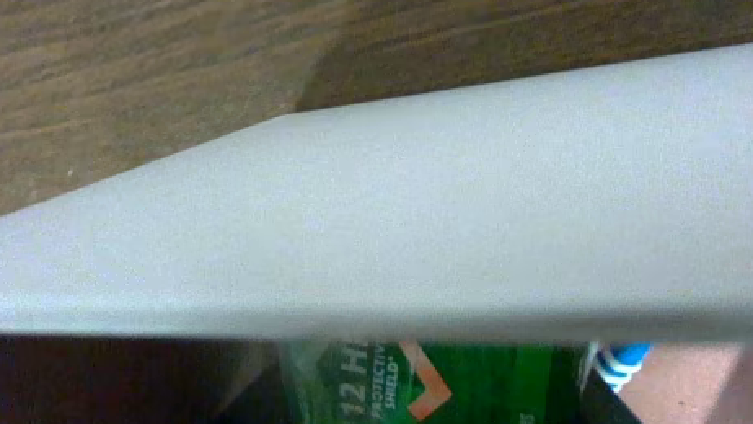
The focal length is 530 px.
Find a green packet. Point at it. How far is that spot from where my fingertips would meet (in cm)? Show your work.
Where the fingertips would meet: pixel (400, 383), depth: about 9.5 cm
Green packet: pixel (429, 413), depth: about 7.1 cm
Ahead = object depth - fingertip depth = 7.1 - 9.5 = -2.4 cm
Right of the fingertips: about 0.4 cm
Down from the fingertips: about -0.4 cm
Distance = sqrt(ahead^2 + right^2 + down^2) = sqrt((-2.4)^2 + 0.4^2 + (-0.4)^2) = 2.5 cm
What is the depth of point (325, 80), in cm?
12.2
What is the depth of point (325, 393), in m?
0.074
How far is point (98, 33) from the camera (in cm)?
13.9
